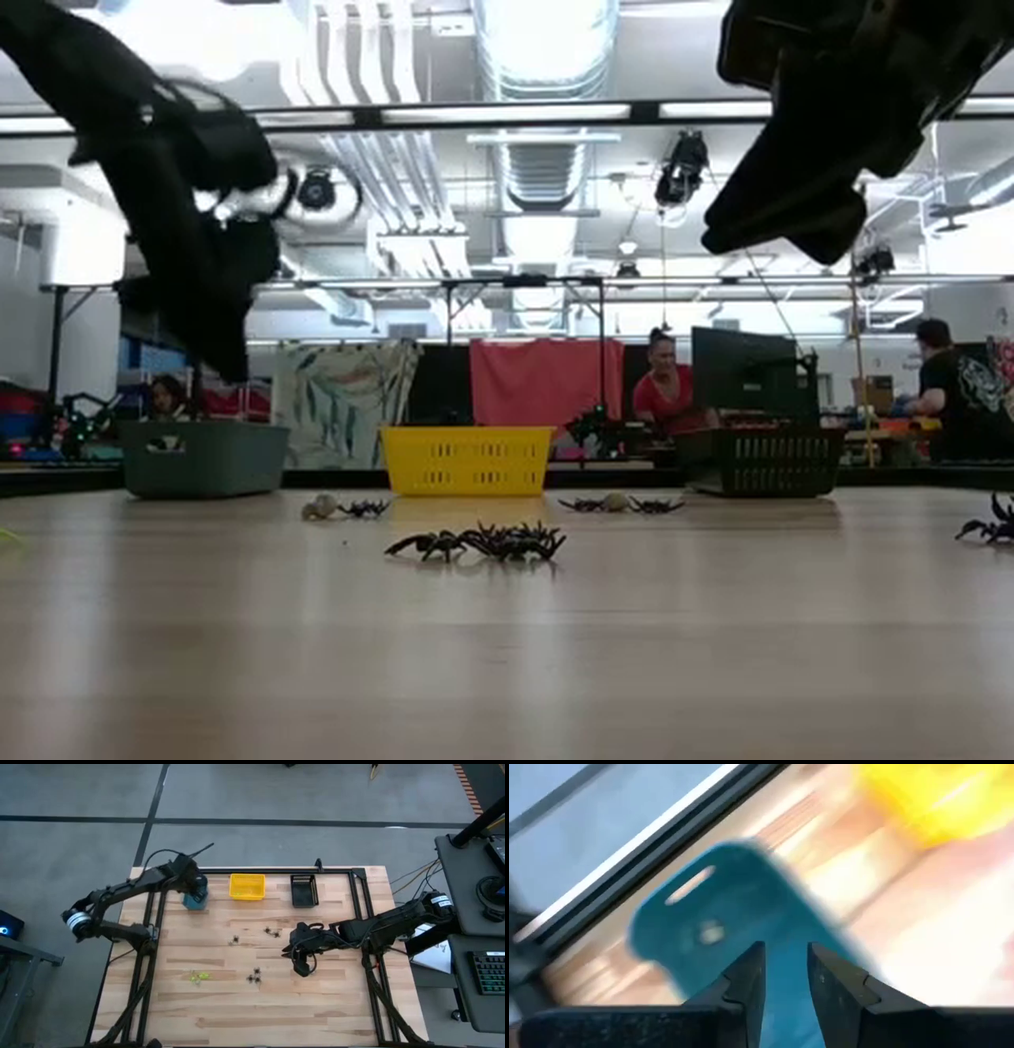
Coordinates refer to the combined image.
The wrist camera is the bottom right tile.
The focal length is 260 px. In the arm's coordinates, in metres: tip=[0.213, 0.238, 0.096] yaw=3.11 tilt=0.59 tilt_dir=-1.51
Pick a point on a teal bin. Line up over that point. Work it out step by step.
Teal bin: at (737, 906)
Going straight down, the gripper lands at: (785, 961)
Error right in the image ~ -0.037 m
Error up in the image ~ 0.044 m
Image right, in the arm's axes = (cos(yaw), sin(yaw)) = (cos(3.11), sin(3.11)) = (-1.000, 0.032)
Image up, in the arm's axes = (-sin(yaw), cos(yaw)) = (-0.032, -1.000)
Move = error right * image right + error up * image up = -0.037 * (-1.000, 0.032) + 0.044 * (-0.032, -1.000) = (0.036, -0.045) m
Target = tip + move = (0.213, 0.238) + (0.036, -0.045) = (0.249, 0.193) m
Distance to move = sqrt(0.036**2 + (-0.045)**2) = 0.058 m
Lined up before the move (within 0.02 m)? 0.058 >= 0.02, so no
